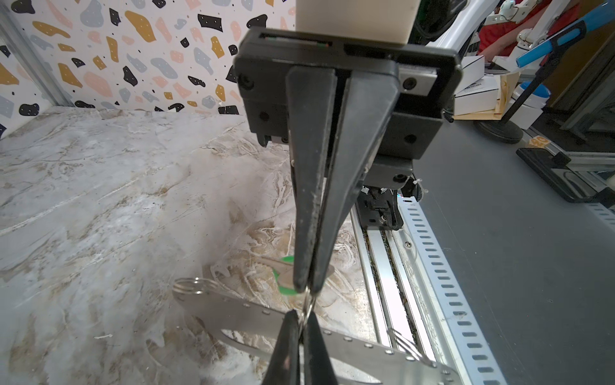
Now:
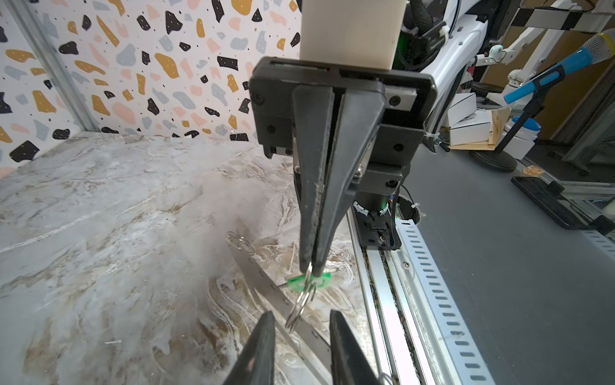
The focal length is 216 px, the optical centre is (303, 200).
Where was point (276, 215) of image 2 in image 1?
[272, 195]
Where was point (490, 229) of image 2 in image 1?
[494, 205]
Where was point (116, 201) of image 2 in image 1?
[96, 185]
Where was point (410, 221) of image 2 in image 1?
[412, 199]
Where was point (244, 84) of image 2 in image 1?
[230, 48]
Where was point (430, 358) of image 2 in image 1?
[433, 340]
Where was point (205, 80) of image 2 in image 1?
[185, 44]
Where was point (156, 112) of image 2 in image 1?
[133, 82]
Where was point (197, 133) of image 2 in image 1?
[182, 106]
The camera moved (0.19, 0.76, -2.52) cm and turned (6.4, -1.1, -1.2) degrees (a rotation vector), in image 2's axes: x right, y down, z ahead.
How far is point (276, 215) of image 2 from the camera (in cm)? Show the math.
Same point in image 1: (272, 195)
Lens distortion: small
Without the rotation = (272, 195) rotated by (-6.4, 1.1, 1.2) degrees = (276, 219)
Disparity in y = 219 - 215 = 4 px, too small to triangulate
Depth by eye ≈ 41.7 cm
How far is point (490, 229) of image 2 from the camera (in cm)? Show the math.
Same point in image 1: (494, 205)
Lens distortion: small
Without the rotation = (494, 205) rotated by (-6.4, 1.1, 1.2) degrees = (503, 234)
Disparity in x = 503 - 490 = 13 px
Pixels from centre = 503 - 303 = 200 px
Depth = (focal length × move right - pixels from centre × move ahead) / disparity = (216 × 0.19 - 200 × (-2.52)) / 13 = (41.04 - (-504)) / 13 = 545.04 / 13 = 41.9 cm
